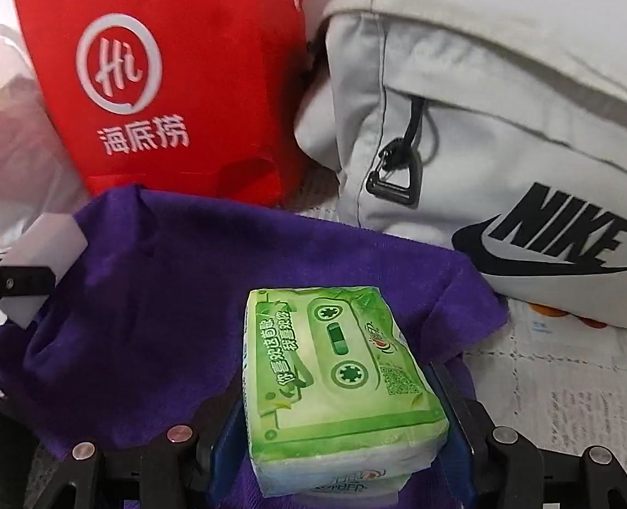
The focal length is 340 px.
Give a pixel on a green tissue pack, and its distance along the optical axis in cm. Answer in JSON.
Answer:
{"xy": [336, 380], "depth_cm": 8.9}

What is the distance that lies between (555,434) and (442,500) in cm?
9.8

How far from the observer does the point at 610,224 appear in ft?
0.478

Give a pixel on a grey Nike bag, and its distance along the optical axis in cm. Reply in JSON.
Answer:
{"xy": [530, 154], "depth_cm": 15.1}

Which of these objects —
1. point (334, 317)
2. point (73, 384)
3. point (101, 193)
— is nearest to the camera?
point (334, 317)

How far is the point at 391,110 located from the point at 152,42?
0.168m

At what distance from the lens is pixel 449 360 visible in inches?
6.25

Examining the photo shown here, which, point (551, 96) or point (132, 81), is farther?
point (132, 81)

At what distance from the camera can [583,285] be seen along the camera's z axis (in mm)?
174

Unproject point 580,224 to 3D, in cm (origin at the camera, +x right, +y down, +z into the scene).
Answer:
(15.4, -2.1, 15.4)

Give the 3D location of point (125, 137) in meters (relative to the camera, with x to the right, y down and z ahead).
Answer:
(-0.160, -0.101, 0.246)

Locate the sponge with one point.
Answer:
[45,258]

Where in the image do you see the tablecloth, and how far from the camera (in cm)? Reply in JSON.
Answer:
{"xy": [613, 391], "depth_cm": 15.7}

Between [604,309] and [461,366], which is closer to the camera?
[461,366]

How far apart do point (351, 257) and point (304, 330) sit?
12.8 centimetres

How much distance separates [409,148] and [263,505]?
211 mm

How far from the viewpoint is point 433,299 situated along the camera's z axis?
19.8 cm

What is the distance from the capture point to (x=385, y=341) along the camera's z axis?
101 mm

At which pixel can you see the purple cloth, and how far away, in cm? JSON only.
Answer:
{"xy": [202, 292], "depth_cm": 23.8}

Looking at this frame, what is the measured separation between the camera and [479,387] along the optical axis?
0.177 metres

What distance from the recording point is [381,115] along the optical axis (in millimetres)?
192

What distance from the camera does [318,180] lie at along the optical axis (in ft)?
1.058
